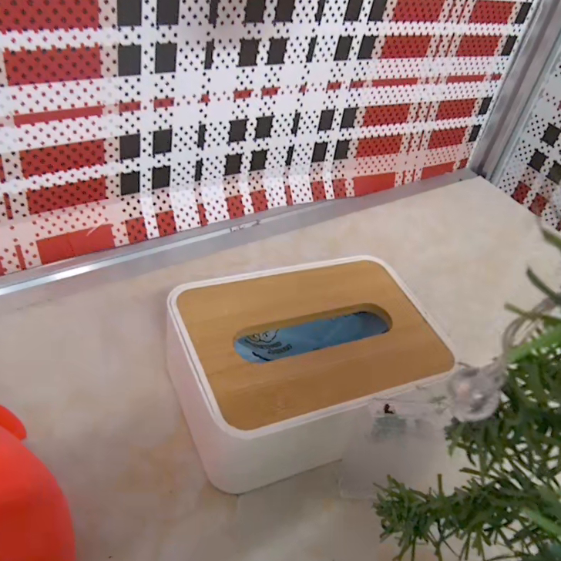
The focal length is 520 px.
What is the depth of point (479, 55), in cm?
61.9
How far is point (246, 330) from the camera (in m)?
0.339
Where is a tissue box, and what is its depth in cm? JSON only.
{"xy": [270, 405], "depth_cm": 30.1}
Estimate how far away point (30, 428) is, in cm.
32.9
